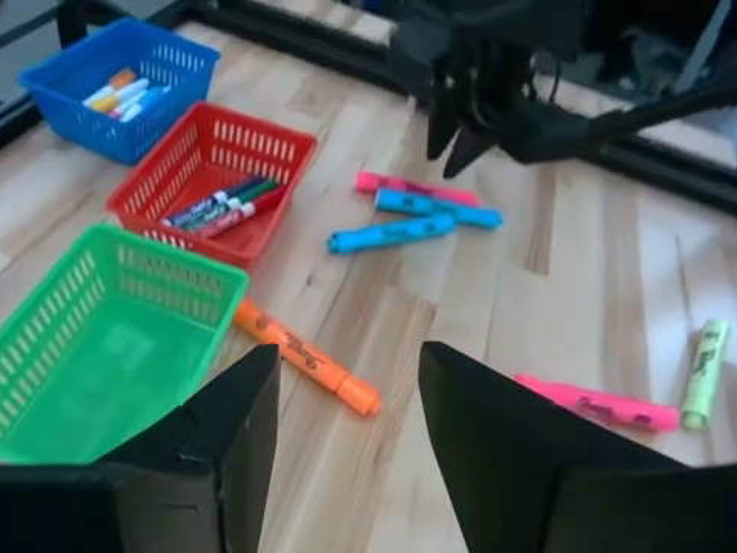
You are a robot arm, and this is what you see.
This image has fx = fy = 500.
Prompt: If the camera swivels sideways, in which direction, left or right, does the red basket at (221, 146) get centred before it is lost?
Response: left

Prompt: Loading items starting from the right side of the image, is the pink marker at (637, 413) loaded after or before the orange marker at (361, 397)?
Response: before

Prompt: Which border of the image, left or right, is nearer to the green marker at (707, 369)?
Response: right

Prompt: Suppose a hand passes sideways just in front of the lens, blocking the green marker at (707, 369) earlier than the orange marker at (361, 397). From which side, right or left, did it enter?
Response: right

